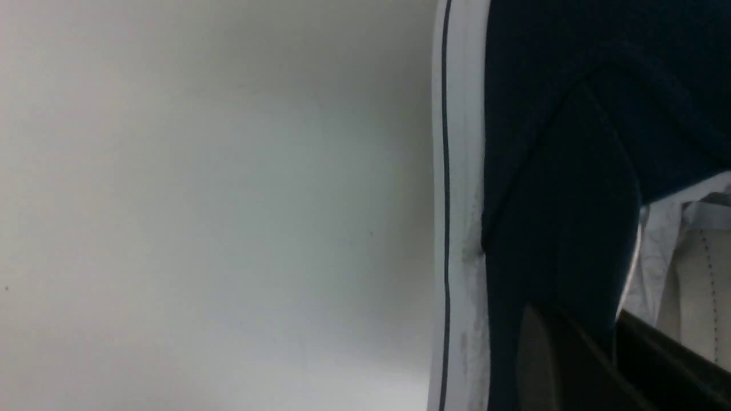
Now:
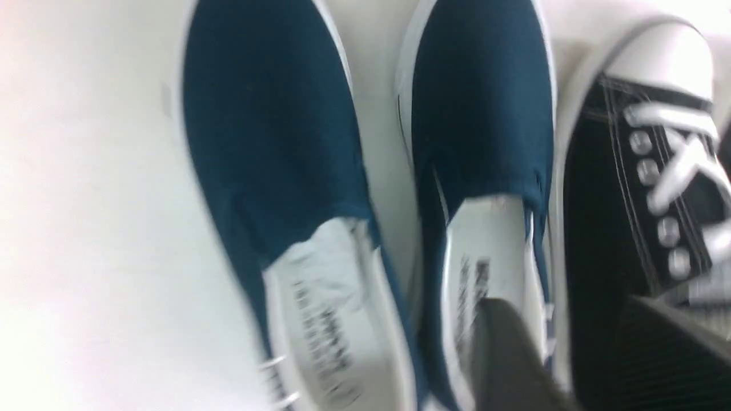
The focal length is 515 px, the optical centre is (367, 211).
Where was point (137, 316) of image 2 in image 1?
[220, 173]
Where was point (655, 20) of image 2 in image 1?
out of view
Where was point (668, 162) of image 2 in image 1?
out of view
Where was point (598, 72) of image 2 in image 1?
out of view
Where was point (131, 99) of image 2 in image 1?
out of view
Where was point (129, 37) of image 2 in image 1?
out of view
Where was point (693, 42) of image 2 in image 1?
out of view
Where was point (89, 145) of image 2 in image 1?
out of view
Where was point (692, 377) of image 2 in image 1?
on the gripper
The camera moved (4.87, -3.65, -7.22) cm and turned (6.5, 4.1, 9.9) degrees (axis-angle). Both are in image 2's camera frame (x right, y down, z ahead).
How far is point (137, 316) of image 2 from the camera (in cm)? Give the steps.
In image 1: (220, 173)
Lens distortion: small
With the camera's turn undone = (220, 173) rotated by (-6.5, -4.1, -9.9) degrees = (180, 261)
Parallax in y = 261 - 316 = -55 px
Pixels from centre = 261 - 211 = 50 px
Depth = (focal length * move down - pixels from centre * move ahead) / parallax = (515 * (-3.65) - 50 * (-7.22)) / (-55) = (-1879.75 - (-361)) / (-55) = -1518.75 / (-55) = 27.6 cm
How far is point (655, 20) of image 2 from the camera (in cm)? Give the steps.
In image 1: out of view, so can't triangulate
Estimated depth ≈ 31.0 cm
